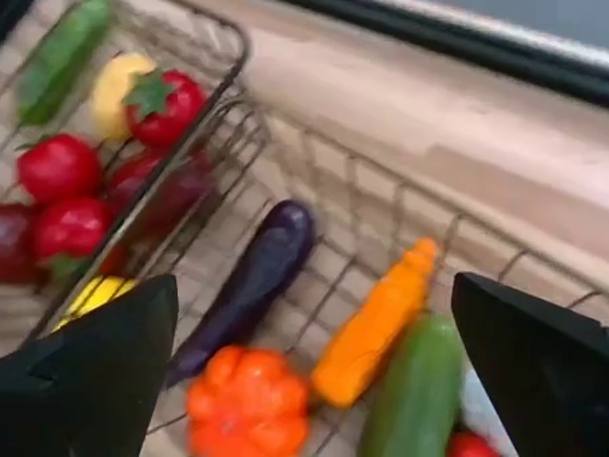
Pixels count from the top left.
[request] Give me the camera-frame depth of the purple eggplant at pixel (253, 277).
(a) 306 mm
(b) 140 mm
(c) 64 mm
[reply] a
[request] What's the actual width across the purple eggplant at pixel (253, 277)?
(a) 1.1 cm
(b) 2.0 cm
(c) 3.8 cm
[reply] c
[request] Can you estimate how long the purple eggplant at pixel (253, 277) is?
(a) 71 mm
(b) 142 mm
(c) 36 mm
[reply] b
